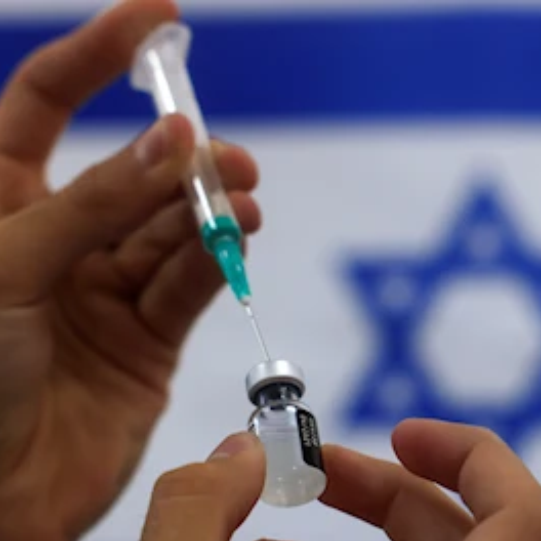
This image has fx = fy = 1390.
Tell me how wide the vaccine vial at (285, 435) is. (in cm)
It measures about 1.3 cm.
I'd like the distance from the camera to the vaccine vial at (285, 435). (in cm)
31.0 cm from the camera.
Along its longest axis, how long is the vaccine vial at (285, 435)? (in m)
My estimate is 0.033 m.
